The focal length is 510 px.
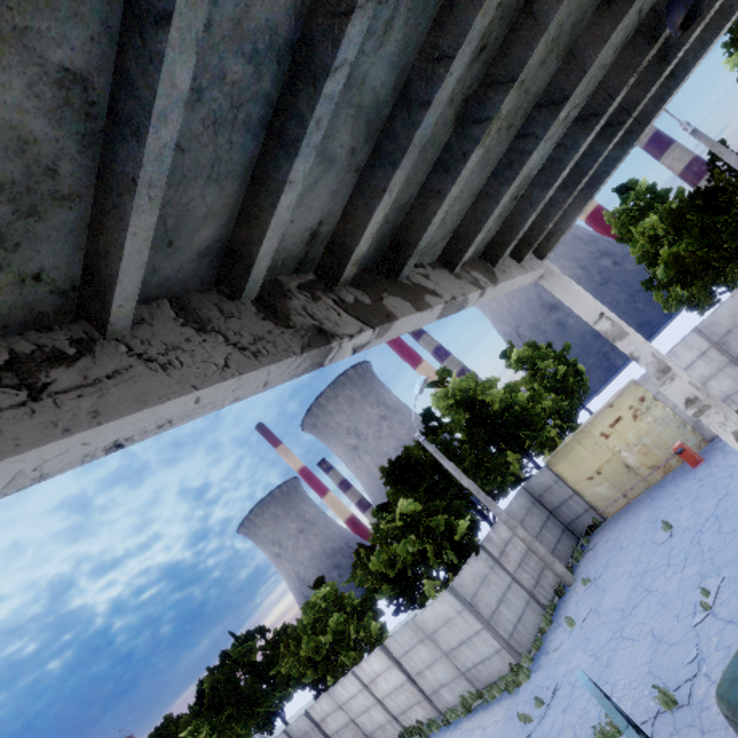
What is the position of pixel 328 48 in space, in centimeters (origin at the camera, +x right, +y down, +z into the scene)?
(-22, -178, 305)

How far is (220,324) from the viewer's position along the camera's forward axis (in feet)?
12.0

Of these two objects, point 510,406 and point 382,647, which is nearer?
point 382,647

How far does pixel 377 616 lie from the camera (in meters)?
30.8

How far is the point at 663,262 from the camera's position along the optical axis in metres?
26.6

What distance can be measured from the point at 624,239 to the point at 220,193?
34.9 metres

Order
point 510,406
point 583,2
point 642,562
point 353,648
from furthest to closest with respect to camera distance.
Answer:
1. point 510,406
2. point 353,648
3. point 642,562
4. point 583,2

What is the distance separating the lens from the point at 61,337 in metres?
2.94

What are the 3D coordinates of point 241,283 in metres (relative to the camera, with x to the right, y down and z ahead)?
(-0.94, -0.62, 3.92)

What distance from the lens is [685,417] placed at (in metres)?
20.3

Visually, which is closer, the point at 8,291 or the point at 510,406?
the point at 8,291

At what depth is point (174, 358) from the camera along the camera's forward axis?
3.22m

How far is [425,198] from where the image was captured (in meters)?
5.19

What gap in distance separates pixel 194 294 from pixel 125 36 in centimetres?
172

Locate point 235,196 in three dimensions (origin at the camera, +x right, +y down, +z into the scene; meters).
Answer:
(-0.89, -1.14, 3.61)

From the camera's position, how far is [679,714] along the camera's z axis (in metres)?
9.22

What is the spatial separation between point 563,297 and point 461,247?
350cm

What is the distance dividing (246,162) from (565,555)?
2389cm

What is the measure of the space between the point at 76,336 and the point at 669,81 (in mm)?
8474

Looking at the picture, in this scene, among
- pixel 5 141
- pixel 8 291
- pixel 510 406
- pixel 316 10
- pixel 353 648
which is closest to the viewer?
pixel 5 141

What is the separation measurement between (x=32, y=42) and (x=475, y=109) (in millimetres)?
3584

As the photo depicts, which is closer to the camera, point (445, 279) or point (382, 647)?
point (445, 279)

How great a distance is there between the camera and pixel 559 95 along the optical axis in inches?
215
